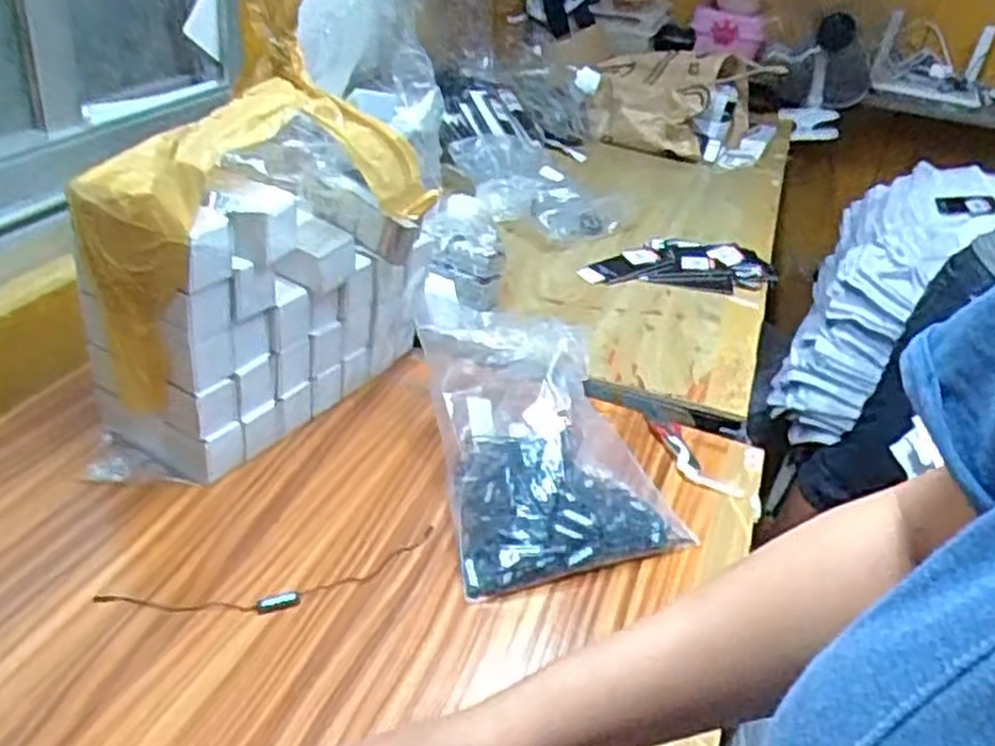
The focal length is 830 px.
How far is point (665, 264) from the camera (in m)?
1.087
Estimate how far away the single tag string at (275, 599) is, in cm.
57.8
